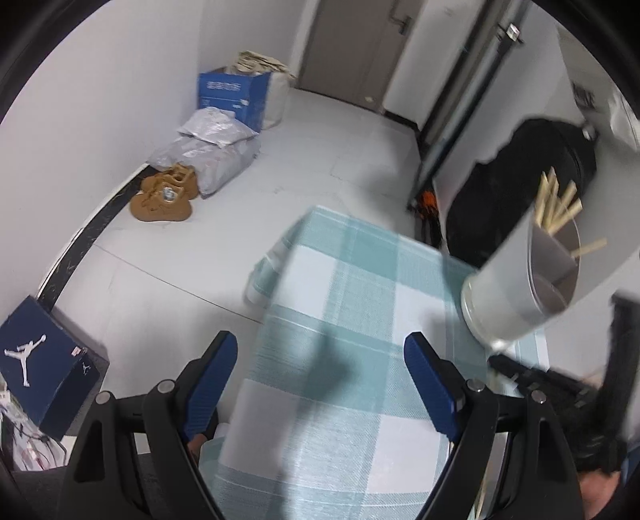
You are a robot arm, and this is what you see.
**Would point (355, 363) be more than 20 inches from the camera in this shot?**
No.

**Please report the distance between the lens and point (189, 92). Use inches. Tell me briefly.**
The range from the camera to point (189, 92) is 29.7 inches.

**How far off is point (290, 192) from whoever took this picture in inches? Tell me briefly.**
Along the camera's viewing axis, point (290, 192) is 37.2 inches out.

**which of point (277, 297) and point (125, 269) does the camera see from farther away
Tell me briefly.**
For point (277, 297) versus point (125, 269), the deeper object is point (125, 269).

**Let me know the depth of point (446, 283). Use inches. Use a full sentence.**
From where the picture was taken, point (446, 283) is about 11.4 inches away.

**Quick one: depth of point (476, 164) in inches? Tell me briefly.**
The image puts point (476, 164) at a depth of 20.6 inches.

**Work out how far point (277, 297) is from point (355, 363). Use inches. Use a full sentence.**
A string stretched from point (277, 297) to point (355, 363) would measure 3.6 inches.

